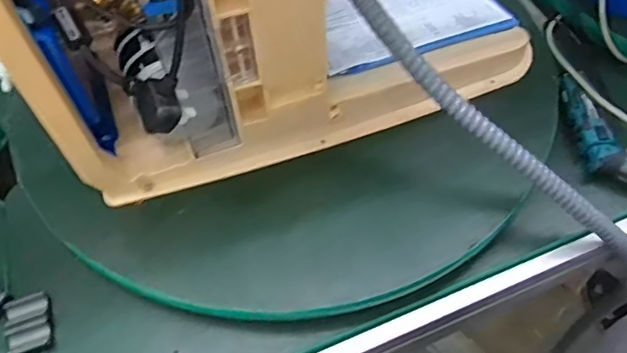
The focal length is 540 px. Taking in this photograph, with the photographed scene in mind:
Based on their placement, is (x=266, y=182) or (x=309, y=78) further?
(x=266, y=182)

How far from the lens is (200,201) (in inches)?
24.77

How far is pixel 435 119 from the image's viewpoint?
0.652 meters

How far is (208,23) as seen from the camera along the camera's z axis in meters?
0.493

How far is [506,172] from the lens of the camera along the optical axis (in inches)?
25.16

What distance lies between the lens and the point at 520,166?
57.2 cm

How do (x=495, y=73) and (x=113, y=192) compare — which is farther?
(x=495, y=73)

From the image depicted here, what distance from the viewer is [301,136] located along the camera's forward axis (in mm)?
650

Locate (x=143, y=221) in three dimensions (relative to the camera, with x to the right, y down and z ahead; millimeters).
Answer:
(-188, 49, 627)

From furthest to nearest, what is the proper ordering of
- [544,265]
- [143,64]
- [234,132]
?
[544,265] > [234,132] > [143,64]

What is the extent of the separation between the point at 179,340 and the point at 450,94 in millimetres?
383

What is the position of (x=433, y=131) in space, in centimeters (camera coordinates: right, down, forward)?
(14.7, -5.6, 65.5)

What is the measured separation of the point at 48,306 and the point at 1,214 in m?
0.145

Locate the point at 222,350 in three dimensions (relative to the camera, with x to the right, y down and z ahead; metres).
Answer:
(-0.093, 0.180, 0.585)

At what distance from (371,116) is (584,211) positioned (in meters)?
0.267

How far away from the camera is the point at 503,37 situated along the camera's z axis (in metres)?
0.709

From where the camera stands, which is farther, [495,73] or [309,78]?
[495,73]

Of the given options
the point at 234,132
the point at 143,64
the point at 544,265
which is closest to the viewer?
the point at 143,64

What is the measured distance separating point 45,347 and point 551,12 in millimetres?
813

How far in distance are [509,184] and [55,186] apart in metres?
0.527

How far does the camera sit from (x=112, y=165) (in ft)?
1.976

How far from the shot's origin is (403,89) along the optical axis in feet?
2.092

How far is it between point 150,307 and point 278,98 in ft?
0.870
